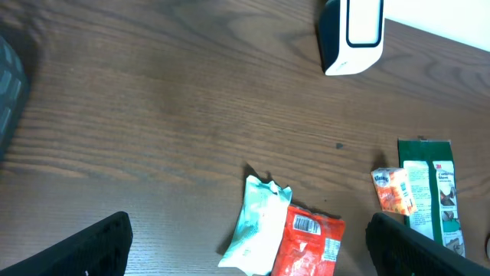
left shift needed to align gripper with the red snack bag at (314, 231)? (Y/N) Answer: N
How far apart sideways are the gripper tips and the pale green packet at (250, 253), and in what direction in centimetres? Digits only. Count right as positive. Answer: 0.6
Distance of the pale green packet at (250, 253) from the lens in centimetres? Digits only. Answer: 33.7
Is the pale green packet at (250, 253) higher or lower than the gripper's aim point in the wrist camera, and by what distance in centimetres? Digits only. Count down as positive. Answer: 21.6
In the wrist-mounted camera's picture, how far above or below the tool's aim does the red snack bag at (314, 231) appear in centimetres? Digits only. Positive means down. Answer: 21.1
